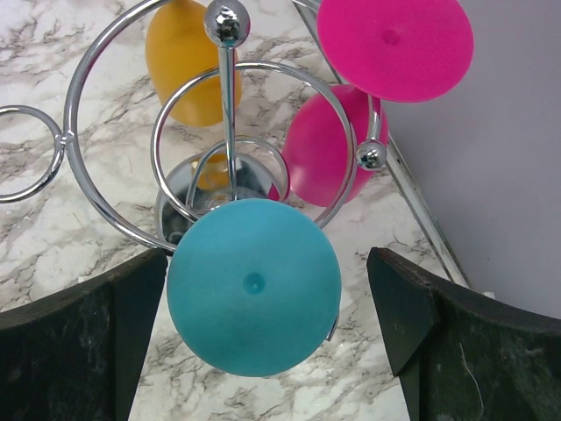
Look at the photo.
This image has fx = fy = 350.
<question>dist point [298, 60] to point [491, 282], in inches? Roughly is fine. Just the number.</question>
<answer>15</answer>
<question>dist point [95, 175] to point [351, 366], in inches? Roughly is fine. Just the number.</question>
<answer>14</answer>
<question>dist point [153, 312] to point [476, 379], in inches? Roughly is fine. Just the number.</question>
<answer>4</answer>
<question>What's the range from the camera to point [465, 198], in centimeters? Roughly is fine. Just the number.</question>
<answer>41</answer>
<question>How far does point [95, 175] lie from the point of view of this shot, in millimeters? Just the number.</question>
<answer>388</answer>
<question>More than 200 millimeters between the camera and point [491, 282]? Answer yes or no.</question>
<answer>Yes.</answer>
